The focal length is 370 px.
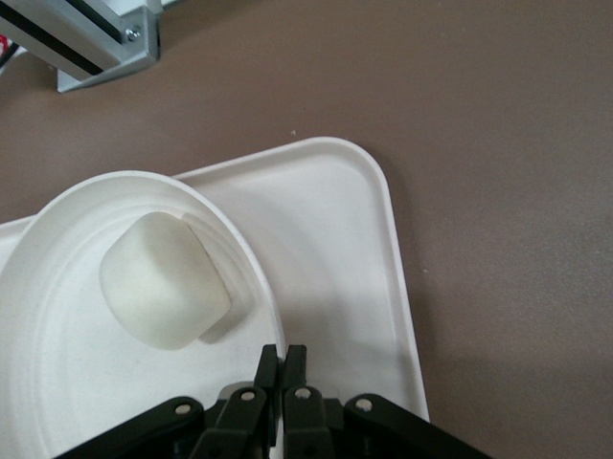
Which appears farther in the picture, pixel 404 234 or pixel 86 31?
pixel 86 31

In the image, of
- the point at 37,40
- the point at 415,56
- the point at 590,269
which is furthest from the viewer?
the point at 37,40

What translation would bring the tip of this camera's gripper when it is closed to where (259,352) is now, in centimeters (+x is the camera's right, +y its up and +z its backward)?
(-1.3, 0.1, -1.5)

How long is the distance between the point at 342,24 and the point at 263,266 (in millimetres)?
139

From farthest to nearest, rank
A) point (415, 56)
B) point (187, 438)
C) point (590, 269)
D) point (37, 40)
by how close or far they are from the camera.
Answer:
point (37, 40)
point (415, 56)
point (590, 269)
point (187, 438)

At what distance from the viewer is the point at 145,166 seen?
8.85 inches

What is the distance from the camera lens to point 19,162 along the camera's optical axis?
258 mm

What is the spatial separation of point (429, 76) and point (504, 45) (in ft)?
0.118

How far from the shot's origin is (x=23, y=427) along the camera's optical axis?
20.2 centimetres

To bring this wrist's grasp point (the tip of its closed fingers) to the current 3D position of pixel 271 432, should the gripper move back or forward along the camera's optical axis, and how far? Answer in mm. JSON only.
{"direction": "back", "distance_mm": 36}

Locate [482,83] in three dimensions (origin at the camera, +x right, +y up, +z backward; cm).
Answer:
(8.2, 7.0, -17.4)

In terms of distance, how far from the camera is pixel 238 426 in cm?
9.8

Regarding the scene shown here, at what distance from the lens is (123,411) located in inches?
7.70

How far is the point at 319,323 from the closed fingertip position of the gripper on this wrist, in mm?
25

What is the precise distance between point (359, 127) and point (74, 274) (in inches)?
7.30

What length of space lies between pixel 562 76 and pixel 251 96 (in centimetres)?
15.4

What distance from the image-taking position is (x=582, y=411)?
14.2 centimetres

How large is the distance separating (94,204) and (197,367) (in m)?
0.105

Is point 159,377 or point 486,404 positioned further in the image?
point 159,377

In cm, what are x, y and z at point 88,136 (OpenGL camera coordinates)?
(-14.6, 6.3, -24.4)

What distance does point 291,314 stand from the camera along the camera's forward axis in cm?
17.7

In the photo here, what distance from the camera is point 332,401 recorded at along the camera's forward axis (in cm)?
12.3

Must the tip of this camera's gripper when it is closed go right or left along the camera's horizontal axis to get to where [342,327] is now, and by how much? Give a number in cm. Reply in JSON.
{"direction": "right", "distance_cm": 2.6}

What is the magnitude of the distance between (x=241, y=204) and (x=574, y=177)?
153 millimetres

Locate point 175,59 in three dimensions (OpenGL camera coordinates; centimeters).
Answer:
(-8.4, 10.9, -23.3)

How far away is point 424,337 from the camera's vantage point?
16.3 cm

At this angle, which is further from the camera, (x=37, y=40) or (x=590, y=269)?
(x=37, y=40)
